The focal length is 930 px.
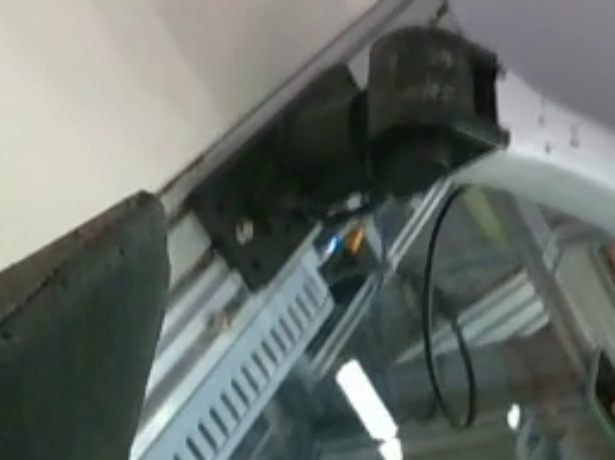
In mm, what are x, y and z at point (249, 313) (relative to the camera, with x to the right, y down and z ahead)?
(-32, 46, 552)

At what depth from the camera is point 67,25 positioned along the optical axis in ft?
1.64

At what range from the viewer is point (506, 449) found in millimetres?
737

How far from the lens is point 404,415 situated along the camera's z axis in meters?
0.64

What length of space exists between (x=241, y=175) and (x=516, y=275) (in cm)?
35.8

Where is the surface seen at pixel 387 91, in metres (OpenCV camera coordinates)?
(0.045, -0.077, 0.513)

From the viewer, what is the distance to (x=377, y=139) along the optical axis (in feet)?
1.68

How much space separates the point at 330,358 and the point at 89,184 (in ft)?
0.64

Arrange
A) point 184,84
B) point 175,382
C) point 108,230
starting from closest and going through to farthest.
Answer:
point 108,230, point 175,382, point 184,84

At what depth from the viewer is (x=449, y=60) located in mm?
515

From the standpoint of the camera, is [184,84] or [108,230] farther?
[184,84]

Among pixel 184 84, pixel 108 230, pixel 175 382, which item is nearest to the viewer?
pixel 108 230

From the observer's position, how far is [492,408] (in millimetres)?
736

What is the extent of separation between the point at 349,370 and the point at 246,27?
0.766 ft

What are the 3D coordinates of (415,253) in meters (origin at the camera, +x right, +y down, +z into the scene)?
(0.083, 0.017, 0.705)

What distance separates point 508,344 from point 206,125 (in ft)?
1.17

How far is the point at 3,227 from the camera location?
44.5 cm

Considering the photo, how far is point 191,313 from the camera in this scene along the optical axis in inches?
20.40

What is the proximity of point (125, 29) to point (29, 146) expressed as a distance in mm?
102

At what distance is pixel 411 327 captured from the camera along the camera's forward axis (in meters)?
0.68

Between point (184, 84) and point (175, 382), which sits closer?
point (175, 382)
